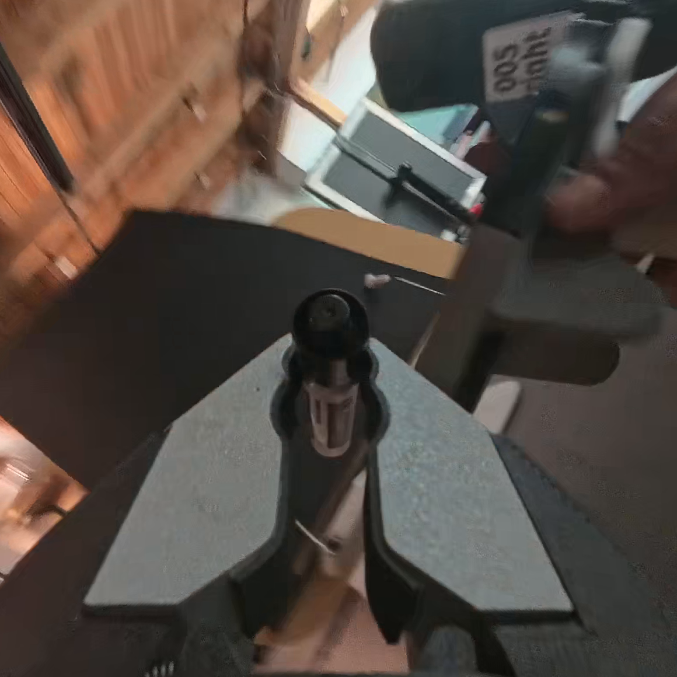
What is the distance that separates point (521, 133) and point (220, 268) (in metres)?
0.360

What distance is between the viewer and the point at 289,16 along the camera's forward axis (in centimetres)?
530.7

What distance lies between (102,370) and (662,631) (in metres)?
0.461

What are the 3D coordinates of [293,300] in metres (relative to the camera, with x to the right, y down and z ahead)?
(-0.040, -0.029, 0.414)

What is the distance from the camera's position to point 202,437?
0.300 ft

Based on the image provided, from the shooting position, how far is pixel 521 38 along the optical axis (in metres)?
0.196

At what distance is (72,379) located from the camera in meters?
0.443

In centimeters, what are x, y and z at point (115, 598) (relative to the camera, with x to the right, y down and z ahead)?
(-3.1, 3.6, 6.1)

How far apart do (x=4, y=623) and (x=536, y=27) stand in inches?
9.22

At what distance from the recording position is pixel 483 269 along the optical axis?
0.476 feet

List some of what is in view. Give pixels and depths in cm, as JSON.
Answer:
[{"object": "black cap", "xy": [331, 328], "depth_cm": 10.7}]

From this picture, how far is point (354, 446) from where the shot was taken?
32.5 centimetres

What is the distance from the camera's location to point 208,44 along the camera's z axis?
15.640ft

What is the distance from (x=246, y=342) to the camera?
402 millimetres
